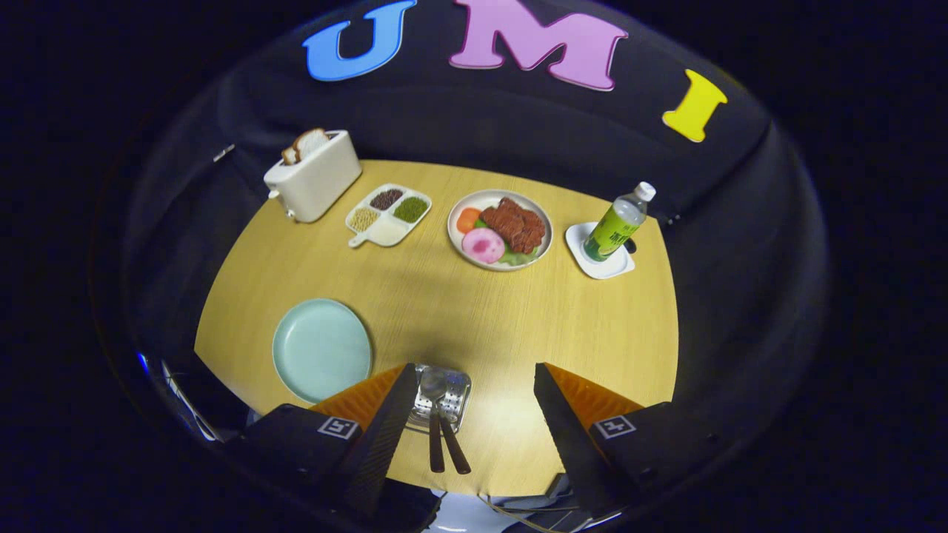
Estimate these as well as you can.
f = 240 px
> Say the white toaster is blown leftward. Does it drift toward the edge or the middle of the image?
the edge
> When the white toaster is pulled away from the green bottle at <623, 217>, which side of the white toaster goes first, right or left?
left
